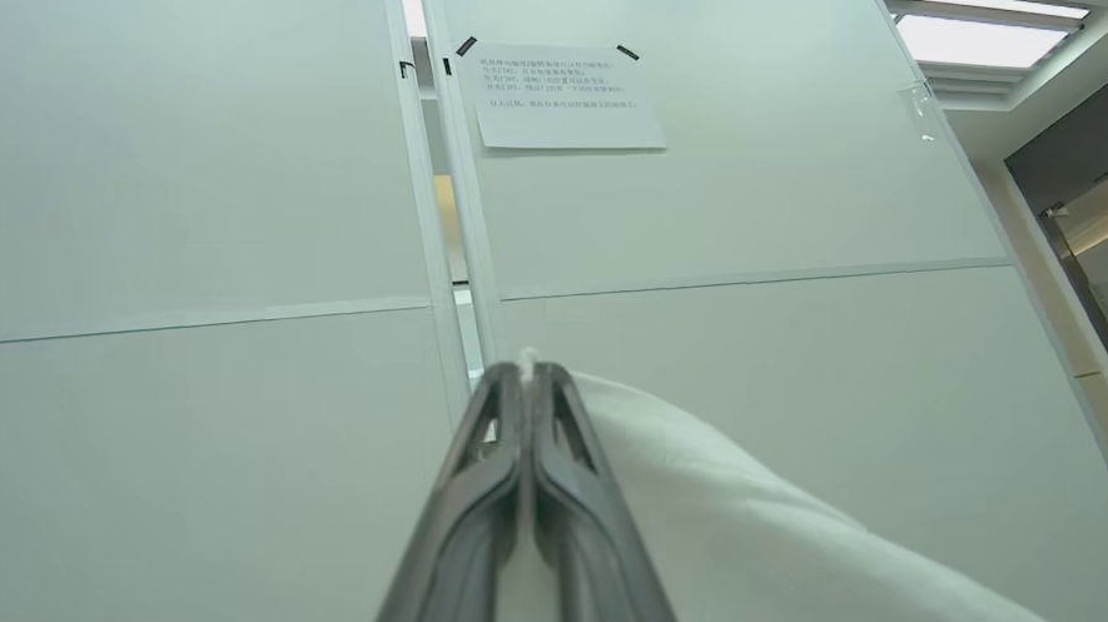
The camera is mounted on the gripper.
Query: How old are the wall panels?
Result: I can't tell the age of the panels from a photo.
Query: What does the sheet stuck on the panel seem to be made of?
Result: Paper
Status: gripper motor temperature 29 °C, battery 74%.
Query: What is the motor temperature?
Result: The gripper motor temperature is 29 °C.
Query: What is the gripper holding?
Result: A piece of white fabric
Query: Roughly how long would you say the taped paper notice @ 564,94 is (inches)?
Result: 9.8 inches.
